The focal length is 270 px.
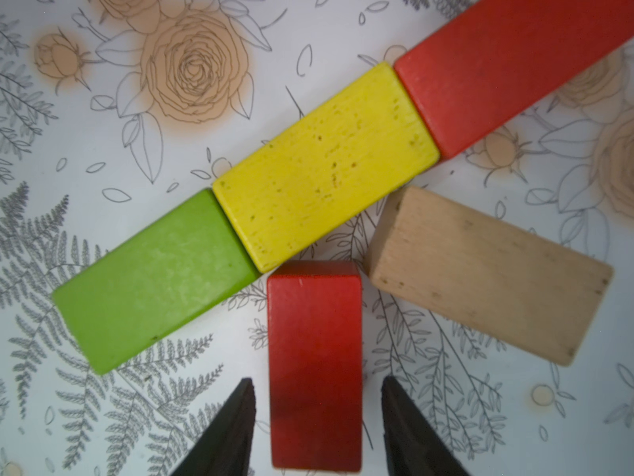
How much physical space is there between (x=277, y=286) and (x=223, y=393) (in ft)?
0.22

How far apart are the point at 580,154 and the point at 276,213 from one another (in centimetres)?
11.3

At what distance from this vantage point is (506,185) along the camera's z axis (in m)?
0.10

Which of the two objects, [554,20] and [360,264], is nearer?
[554,20]

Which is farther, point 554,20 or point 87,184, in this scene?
point 87,184

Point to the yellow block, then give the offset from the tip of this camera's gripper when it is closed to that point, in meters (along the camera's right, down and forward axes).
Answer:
(325, 165), offset (0.003, -0.071, -0.018)

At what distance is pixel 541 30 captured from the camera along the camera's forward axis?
0.07 metres

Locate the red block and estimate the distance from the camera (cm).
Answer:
(315,330), 8.0 cm

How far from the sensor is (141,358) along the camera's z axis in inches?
4.54

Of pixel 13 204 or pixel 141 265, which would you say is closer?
pixel 141 265

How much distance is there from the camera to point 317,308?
8.0cm

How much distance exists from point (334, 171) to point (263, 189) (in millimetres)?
21

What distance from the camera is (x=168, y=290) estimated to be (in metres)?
0.08

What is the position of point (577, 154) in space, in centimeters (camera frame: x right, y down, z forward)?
(9.6, -2.9, 9.9)

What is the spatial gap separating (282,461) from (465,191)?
0.354 feet

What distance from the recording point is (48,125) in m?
0.11

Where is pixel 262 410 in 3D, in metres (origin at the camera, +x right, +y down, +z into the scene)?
(-0.023, 0.069, 0.113)

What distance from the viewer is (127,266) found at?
0.08 metres

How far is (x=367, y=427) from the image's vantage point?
11.0cm
